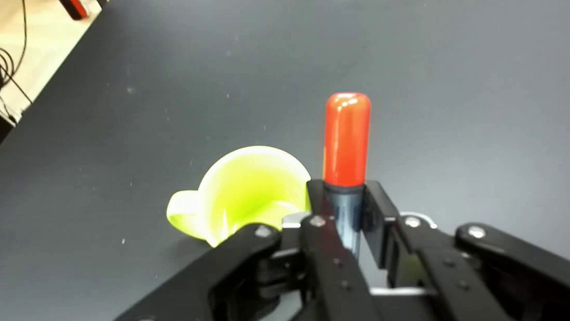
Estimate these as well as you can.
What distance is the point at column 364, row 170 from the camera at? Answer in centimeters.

16.2 cm

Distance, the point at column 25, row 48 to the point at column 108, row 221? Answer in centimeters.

168.0 cm

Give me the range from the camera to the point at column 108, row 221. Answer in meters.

0.377 m

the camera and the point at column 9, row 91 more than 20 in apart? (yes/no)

yes

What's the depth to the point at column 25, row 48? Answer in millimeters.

1645 mm

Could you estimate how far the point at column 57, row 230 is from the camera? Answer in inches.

14.8 in

